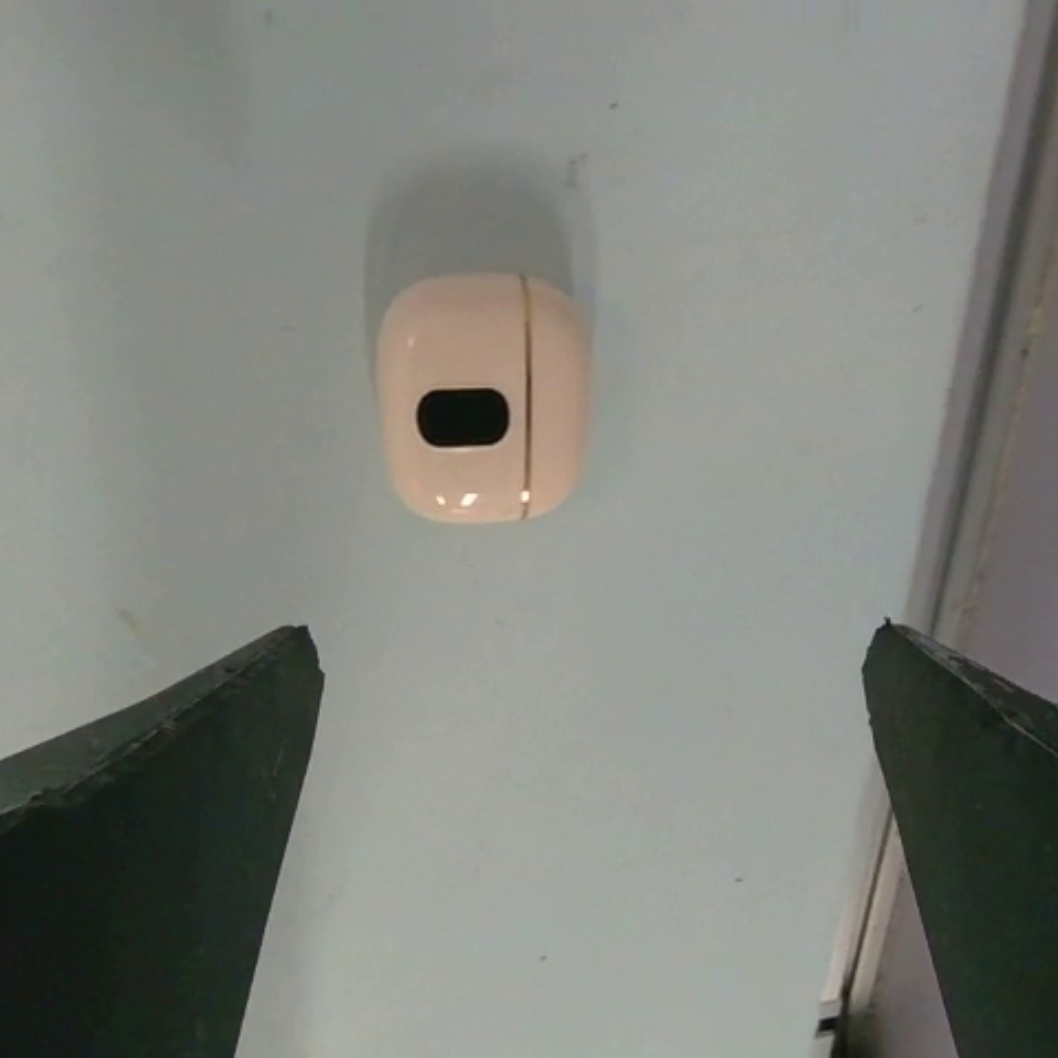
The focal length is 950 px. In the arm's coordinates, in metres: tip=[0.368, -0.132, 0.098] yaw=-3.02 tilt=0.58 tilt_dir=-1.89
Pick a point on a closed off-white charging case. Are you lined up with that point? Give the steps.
Closed off-white charging case: pixel (483, 397)
Spot straight below the gripper: (513, 511)
Offset right in the picture ≈ -0.006 m
Offset up in the picture ≈ 0.026 m
Picture right, in the arm's axes = (cos(yaw), sin(yaw)) = (cos(-3.02), sin(-3.02)) = (-0.993, -0.121)
Picture up, in the arm's axes = (-sin(yaw), cos(yaw)) = (0.121, -0.993)
Move = offset right · picture right + offset up · picture up = -0.006 · (-0.993, -0.121) + 0.026 · (0.121, -0.993) = (0.009, -0.025) m
New position = tip + move = (0.368, -0.132) + (0.009, -0.025) = (0.377, -0.157) m
Length of the move = √(0.009² + (-0.025)²) = 0.027 m
Lined up (within 0.02 m)? 0.027 ≥ 0.02, so no
